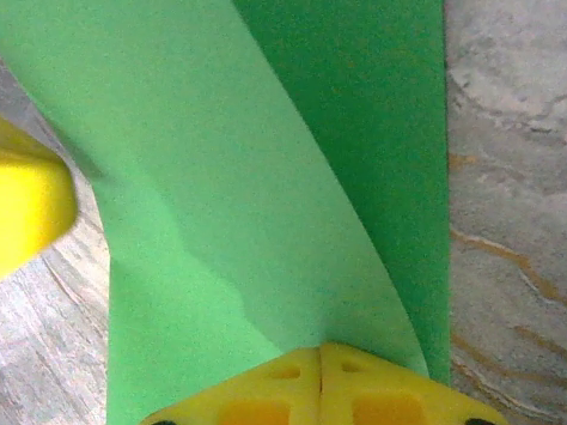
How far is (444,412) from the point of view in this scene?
0.214 feet

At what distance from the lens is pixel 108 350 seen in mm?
163

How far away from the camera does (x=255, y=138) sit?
86mm

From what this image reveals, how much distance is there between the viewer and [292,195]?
0.277ft

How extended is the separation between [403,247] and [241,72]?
0.042 metres

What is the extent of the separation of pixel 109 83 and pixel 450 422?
0.103 meters

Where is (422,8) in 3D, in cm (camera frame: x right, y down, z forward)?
(1.9, -2.8, 6.2)

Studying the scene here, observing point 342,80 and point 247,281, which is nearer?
point 342,80

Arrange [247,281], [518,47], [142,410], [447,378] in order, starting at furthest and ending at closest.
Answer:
[142,410], [247,281], [447,378], [518,47]

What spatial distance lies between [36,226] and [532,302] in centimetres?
9.5

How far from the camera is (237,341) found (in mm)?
111

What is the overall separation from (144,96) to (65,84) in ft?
0.136

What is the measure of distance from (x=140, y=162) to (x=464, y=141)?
7.8 cm

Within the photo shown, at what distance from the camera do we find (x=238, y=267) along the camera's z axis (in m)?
0.101

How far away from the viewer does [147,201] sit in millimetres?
117

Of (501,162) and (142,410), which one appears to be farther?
(142,410)

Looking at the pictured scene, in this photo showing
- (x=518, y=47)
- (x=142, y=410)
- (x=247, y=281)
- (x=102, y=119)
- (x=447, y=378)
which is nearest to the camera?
(x=518, y=47)

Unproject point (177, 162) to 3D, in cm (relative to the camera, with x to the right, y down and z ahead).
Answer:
(-2.3, -1.1, 10.4)

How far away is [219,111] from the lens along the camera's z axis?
0.296 feet

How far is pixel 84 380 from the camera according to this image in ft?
0.611

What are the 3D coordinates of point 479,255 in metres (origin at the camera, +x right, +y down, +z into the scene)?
(0.029, 0.006, 0.068)
